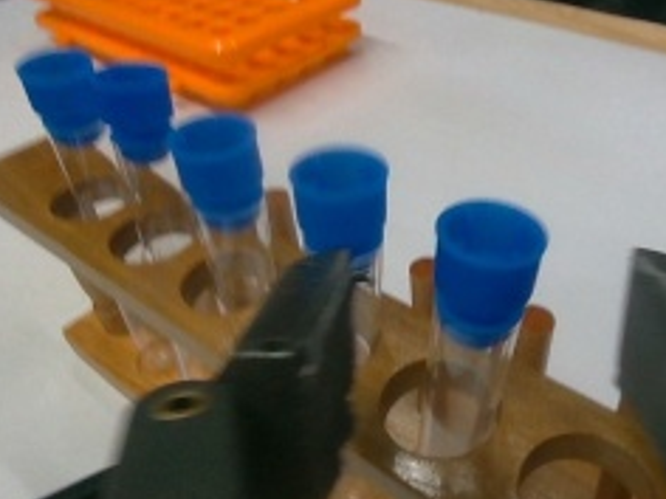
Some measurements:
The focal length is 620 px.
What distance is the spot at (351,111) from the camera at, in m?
Roughly 0.381 meters from the viewpoint.

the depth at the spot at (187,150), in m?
0.121 meters or so.

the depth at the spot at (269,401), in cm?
7.2 centimeters.

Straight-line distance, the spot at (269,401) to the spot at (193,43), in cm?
Just about 33.5 centimeters.

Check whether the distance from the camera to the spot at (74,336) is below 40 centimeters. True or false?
true

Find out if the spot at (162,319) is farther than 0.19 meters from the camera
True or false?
false

